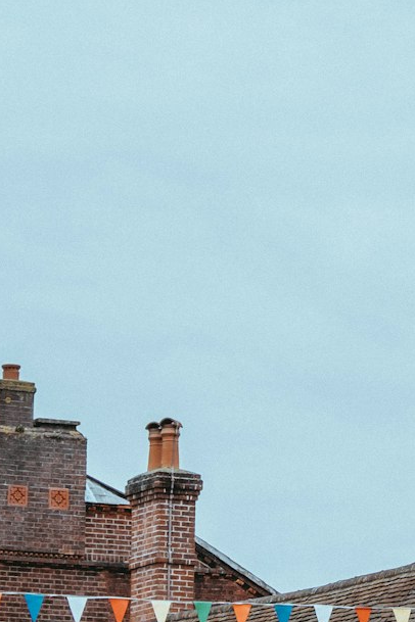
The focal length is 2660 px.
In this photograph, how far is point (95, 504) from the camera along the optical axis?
153 ft

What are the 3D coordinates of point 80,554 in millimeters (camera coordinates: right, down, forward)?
(-2199, 4206, 46256)

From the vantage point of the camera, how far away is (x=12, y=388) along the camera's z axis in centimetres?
4643

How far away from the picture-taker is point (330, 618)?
39.1 meters

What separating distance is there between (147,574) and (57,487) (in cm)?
310

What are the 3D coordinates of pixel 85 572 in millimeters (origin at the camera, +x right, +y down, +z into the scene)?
(-2107, 4518, 46199)

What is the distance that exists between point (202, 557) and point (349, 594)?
845 cm

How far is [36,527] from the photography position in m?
46.0

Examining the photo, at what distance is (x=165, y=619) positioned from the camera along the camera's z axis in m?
42.9

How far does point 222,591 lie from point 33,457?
4267 mm

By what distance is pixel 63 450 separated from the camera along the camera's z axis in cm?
4659

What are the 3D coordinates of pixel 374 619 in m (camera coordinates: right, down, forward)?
(2.36, 4.36, 37.74)

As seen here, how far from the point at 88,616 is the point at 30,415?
3644 mm

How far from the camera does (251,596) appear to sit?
47.8m

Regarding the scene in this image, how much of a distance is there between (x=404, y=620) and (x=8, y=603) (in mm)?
12694

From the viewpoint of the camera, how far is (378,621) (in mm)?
37610

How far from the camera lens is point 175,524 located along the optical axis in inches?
1733
